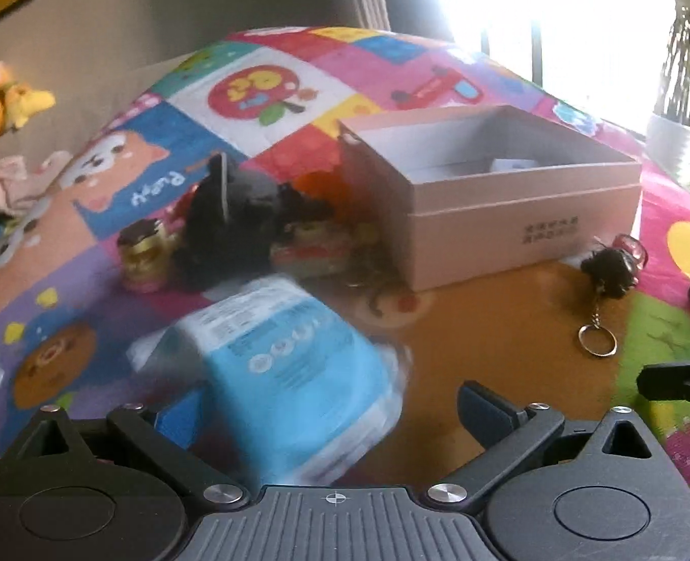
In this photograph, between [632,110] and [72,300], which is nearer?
[72,300]

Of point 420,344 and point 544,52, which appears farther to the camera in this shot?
point 544,52

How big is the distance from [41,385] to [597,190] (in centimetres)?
39.6

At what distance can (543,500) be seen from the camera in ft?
0.174

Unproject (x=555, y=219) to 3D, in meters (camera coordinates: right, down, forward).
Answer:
(0.134, -0.039, 0.214)

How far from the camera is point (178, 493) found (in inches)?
2.43

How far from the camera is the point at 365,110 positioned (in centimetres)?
46.8

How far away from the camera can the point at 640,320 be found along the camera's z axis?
17.9cm

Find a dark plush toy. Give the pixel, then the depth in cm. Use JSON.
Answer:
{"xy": [236, 220], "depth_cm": 22.6}

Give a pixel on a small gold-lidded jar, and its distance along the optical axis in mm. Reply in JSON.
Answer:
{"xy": [145, 255], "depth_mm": 255}

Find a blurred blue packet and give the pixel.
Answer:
(293, 371)

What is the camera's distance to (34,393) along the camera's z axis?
0.608ft

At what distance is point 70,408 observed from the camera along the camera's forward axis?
173 millimetres

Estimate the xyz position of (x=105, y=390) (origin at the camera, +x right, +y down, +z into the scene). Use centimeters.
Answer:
(-14.0, 6.4, 18.5)

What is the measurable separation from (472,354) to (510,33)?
328.4 cm

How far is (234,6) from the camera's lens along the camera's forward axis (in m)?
1.061

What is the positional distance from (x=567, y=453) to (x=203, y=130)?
1.561ft

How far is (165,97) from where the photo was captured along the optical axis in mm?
458

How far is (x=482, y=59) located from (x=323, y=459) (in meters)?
0.691

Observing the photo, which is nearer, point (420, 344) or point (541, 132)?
point (420, 344)
